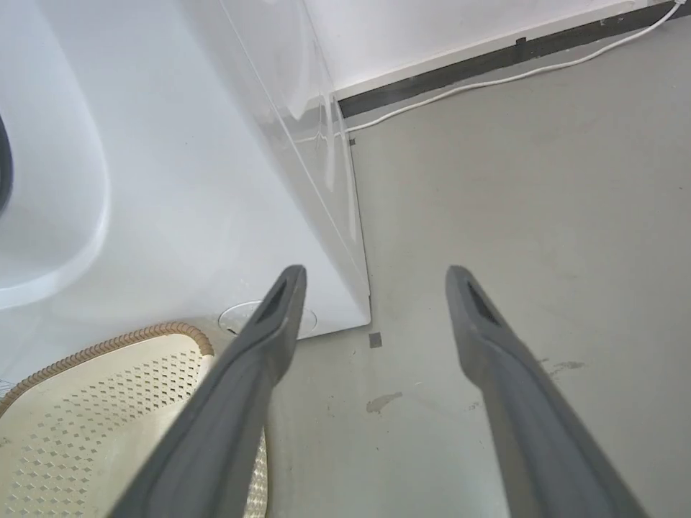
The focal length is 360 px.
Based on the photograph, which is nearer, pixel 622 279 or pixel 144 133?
pixel 144 133

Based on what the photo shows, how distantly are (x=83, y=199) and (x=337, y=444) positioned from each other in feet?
1.170

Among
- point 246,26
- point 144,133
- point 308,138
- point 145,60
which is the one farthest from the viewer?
point 308,138

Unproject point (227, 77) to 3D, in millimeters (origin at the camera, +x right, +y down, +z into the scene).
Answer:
(-67, -102, 199)

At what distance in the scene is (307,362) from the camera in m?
0.489

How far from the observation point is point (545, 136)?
583 mm

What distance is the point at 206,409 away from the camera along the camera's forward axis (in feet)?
0.212

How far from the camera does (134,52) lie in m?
0.183

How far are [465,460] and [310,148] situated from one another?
364mm

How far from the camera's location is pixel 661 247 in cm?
42.2

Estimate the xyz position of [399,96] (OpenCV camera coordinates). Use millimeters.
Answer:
(117, -359, 761)

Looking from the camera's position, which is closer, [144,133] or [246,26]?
[144,133]

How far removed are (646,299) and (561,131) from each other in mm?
327

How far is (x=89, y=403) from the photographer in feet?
1.499

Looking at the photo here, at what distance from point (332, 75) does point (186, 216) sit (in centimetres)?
58.4

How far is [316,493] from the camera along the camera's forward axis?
394mm

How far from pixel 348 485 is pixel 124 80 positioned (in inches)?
16.46

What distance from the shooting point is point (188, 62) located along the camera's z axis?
188mm

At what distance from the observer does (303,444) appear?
1.405 feet

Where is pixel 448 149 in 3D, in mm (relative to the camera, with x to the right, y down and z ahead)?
(190, -205, 641)

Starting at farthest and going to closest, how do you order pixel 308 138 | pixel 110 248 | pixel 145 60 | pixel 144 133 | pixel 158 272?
1. pixel 308 138
2. pixel 158 272
3. pixel 110 248
4. pixel 144 133
5. pixel 145 60

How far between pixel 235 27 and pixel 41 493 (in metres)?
0.545

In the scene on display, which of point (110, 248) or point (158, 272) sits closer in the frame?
point (110, 248)
